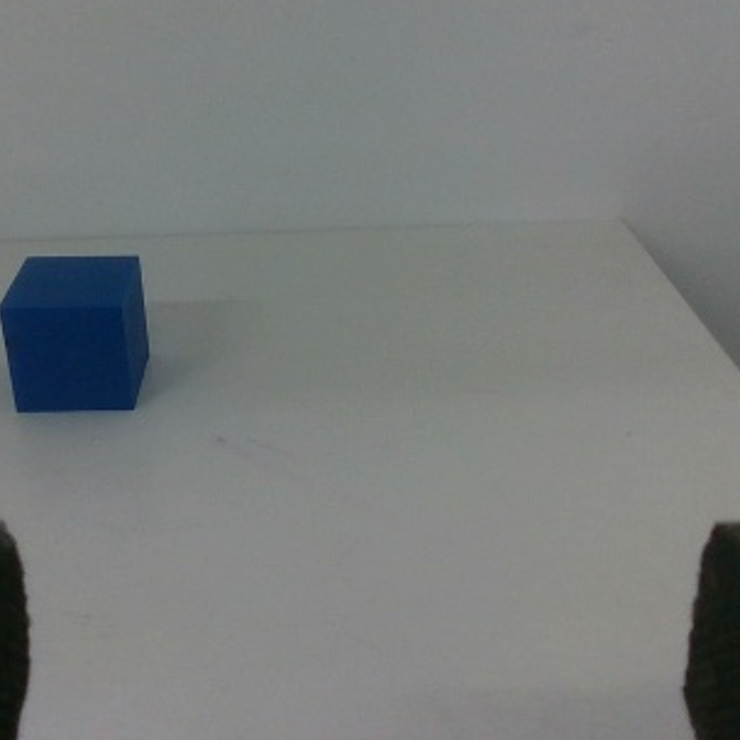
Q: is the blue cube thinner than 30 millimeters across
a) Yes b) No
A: b
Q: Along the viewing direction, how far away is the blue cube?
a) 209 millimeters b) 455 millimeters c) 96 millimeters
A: b
